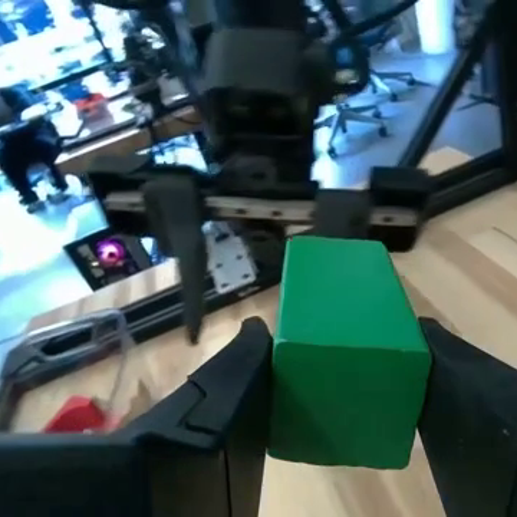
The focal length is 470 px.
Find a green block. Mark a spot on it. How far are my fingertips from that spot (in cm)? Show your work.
Where the fingertips would meet: pixel (337, 344), depth ≈ 11.0 cm
Green block: pixel (352, 356), depth ≈ 8.6 cm
Ahead = object depth - fingertip depth = 8.6 - 11.0 = -2.4 cm
Right of the fingertips ≈ 0.1 cm
Down from the fingertips ≈ -0.2 cm
Straight-line distance = √(ahead² + right² + down²) = √((-2.4)² + 0.1² + (-0.2)²) = 2.4 cm
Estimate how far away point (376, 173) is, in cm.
24.1
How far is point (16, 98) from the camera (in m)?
3.432
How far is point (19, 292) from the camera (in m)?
2.845
